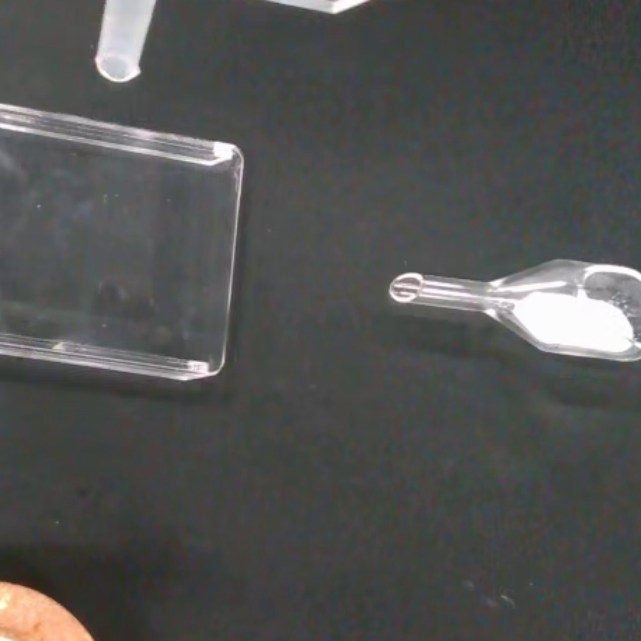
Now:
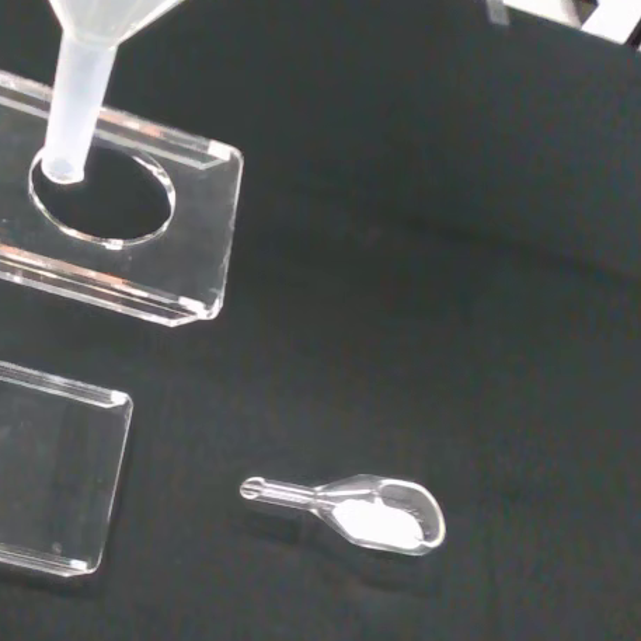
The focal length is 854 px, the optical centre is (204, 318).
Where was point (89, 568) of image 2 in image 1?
[211, 370]
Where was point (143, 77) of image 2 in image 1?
out of view
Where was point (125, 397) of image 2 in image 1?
[232, 150]
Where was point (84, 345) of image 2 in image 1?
[172, 86]
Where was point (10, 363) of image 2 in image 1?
[80, 118]
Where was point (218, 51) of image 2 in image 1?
out of view
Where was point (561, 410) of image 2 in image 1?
out of view
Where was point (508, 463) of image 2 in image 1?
out of view
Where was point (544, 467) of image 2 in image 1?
out of view
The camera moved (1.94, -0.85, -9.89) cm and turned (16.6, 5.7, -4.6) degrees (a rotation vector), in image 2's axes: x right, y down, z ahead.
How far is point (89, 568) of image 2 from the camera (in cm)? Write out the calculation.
In image 1: (211, 370)
Lens distortion: small
Without the rotation = (211, 370) rotated by (-16.6, -5.7, 4.6) degrees = (108, 628)
Disparity in y = 628 − 568 = 60 px
Pixels from centre = 628 − 318 = 310 px
Depth = (focal length × move down − pixels from centre × move ahead) / disparity = (854 × (-0.85) − 310 × (-9.89)) / 60 = (-725.9 − (-3065.9)) / 60 = 2340 / 60 = 39.0 cm
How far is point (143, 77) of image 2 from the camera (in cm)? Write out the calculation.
In image 1: out of view, so can't triangulate
Depth ≈ 60.4 cm
